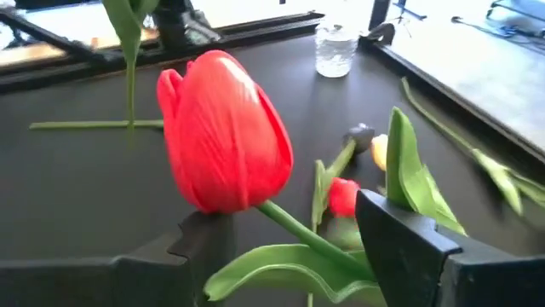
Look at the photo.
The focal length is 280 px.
range delta the spot at (526, 48) minus the spot at (510, 107) ... 52.3 cm
range delta the spot at (157, 31) minus the red flower at pixel (226, 140) ... 44.7 cm
range delta the spot at (488, 72) minus the spot at (122, 83) ... 158.2 cm
the spot at (286, 188) distance to camera ... 33.4 cm
sensor-to-spot at (221, 289) distance ... 7.9 cm
3D dist the spot at (122, 83) to the red flower at pixel (226, 140) ... 51.3 cm
